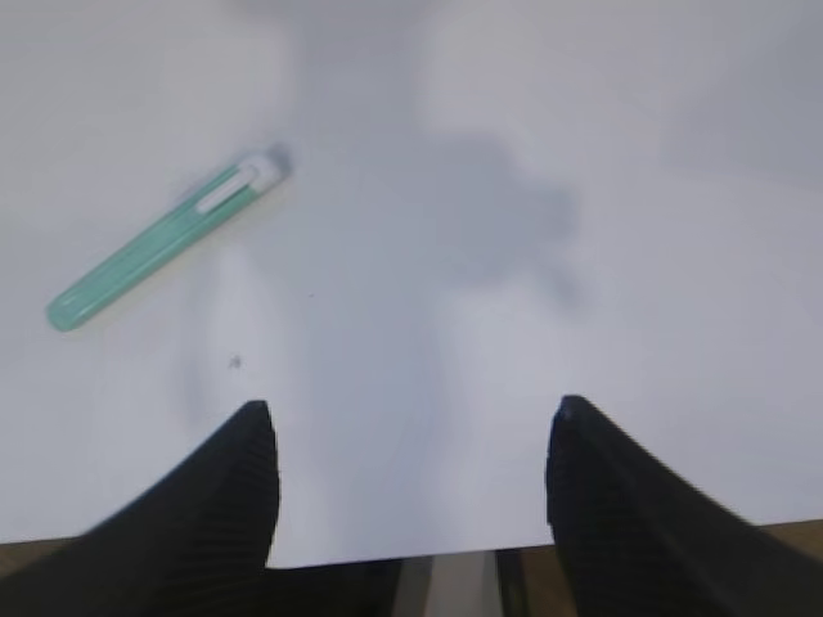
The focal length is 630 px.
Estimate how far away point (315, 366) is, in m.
0.276
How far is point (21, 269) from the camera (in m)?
0.290
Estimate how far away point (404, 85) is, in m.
0.262
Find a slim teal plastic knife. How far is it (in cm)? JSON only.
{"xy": [235, 187], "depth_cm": 26.0}
